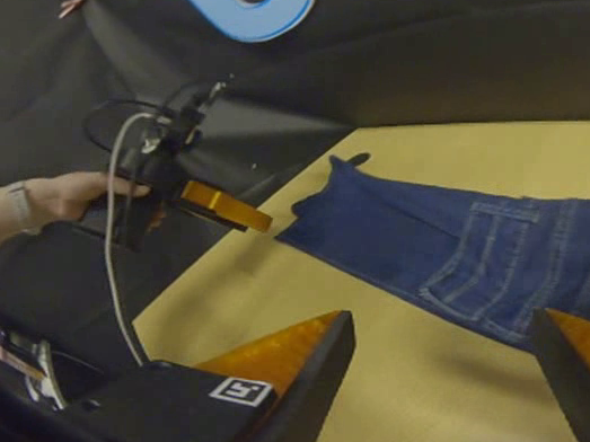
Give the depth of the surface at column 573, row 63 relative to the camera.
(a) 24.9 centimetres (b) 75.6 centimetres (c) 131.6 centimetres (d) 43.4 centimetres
a
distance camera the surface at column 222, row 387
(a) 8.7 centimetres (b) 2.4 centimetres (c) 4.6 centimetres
a
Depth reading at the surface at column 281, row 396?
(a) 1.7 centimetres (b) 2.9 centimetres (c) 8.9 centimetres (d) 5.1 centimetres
c
